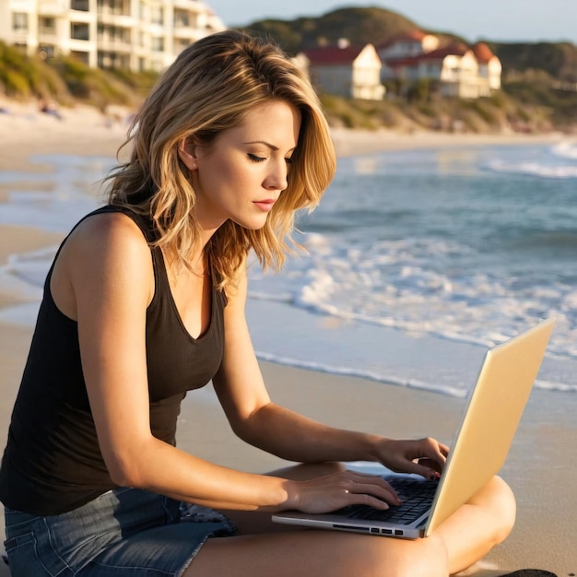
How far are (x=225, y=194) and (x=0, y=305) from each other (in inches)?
145

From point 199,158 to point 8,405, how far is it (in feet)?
6.47

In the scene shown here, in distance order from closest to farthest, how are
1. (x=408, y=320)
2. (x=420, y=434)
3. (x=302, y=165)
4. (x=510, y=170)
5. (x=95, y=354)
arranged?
1. (x=95, y=354)
2. (x=302, y=165)
3. (x=420, y=434)
4. (x=408, y=320)
5. (x=510, y=170)

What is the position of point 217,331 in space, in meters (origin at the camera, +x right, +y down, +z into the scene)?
(-0.16, 0.10, 2.23)

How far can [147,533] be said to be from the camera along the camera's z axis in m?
2.07

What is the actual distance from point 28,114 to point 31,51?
15.9m

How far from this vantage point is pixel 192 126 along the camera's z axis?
2037mm

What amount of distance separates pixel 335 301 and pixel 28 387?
4.18m

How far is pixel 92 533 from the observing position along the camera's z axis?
6.72 feet

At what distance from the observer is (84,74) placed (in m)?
34.9

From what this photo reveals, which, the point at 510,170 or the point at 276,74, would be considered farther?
the point at 510,170

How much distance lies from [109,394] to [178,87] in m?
0.65

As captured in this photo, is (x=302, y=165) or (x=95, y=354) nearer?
(x=95, y=354)

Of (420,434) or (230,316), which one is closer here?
(230,316)

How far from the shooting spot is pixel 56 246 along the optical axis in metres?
7.85

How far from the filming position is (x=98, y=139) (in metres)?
25.6

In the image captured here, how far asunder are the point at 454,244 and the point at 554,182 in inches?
527

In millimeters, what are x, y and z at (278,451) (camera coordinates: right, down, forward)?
(-24, 404, 2482)

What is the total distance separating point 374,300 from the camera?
20.6 ft

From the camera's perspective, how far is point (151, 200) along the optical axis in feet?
6.77

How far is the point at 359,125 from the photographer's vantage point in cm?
4672

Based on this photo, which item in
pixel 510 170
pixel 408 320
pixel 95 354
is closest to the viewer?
pixel 95 354

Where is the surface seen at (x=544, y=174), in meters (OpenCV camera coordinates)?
(6.46, -2.87, 25.22)
